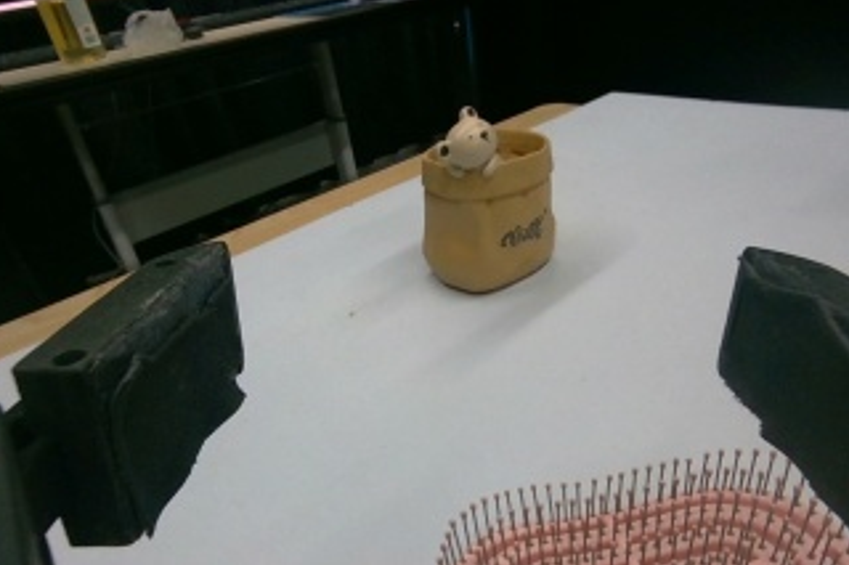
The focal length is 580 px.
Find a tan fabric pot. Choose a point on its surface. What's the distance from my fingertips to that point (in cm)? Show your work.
Where the fingertips would meet: at (491, 307), depth ≈ 11.2 cm
Tan fabric pot: at (489, 213), depth ≈ 32.4 cm
Forward = object depth − fingertip depth = 32.4 − 11.2 = 21.2 cm
Right of the fingertips ≈ 1.8 cm
Down from the fingertips ≈ -4.9 cm
Total distance = √(forward² + right² + down²) = √(21.2² + 1.8² + (-4.9)²) = 21.8 cm
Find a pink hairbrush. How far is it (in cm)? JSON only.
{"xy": [707, 539], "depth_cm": 18.4}
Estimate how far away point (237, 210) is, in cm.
201.5
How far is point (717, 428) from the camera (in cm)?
23.8
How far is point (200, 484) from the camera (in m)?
0.248
